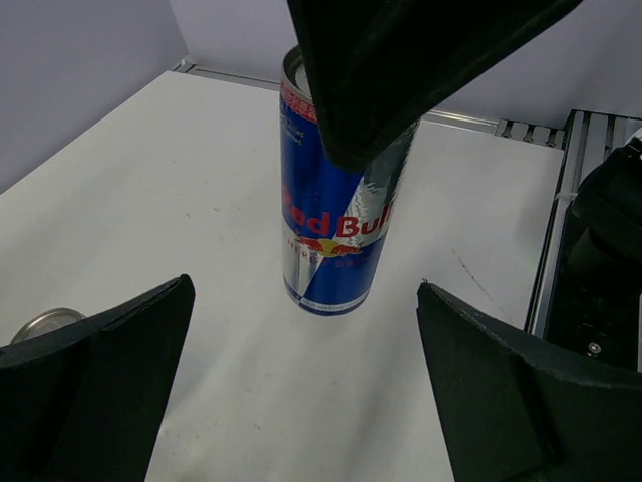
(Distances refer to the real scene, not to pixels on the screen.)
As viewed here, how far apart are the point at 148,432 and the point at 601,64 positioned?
0.623 m

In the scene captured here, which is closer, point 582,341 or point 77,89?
point 582,341

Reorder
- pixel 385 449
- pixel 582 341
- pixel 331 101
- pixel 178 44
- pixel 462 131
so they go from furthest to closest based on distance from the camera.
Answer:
pixel 178 44
pixel 462 131
pixel 582 341
pixel 385 449
pixel 331 101

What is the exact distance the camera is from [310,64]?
0.324ft

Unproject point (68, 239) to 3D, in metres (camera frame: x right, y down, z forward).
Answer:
(-0.319, -0.005, 0.494)

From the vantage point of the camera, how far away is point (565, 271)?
0.378 meters

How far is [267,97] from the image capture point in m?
0.654

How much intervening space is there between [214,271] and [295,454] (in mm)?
210

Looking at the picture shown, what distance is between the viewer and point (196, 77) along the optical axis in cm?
72.1

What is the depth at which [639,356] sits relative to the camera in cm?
32.8

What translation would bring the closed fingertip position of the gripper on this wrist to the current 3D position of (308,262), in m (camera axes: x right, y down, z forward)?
(0.001, -0.009, 0.032)

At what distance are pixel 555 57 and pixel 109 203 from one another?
0.622 metres

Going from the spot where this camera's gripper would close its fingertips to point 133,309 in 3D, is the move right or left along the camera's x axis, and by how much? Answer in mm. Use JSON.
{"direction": "left", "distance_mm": 46}

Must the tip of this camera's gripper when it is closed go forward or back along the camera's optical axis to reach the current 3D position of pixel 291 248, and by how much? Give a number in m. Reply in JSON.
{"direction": "forward", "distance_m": 0.034}

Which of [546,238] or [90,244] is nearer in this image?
[546,238]

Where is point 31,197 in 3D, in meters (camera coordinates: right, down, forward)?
(-0.411, -0.066, 0.554)

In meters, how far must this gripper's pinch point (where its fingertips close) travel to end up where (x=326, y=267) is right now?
0.032

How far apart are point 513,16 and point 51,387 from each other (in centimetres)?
11.6

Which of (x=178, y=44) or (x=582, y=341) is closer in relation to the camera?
(x=582, y=341)

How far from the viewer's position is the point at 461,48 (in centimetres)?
9.0

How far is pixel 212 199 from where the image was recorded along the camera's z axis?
0.512 meters

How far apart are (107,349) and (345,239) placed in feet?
0.323

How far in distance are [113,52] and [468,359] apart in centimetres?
76.6

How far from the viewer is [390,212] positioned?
0.171m

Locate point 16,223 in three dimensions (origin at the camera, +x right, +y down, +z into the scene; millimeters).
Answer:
(-408, -27, 523)

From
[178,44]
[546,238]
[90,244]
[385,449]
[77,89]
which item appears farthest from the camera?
[178,44]

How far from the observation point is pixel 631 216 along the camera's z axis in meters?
0.273
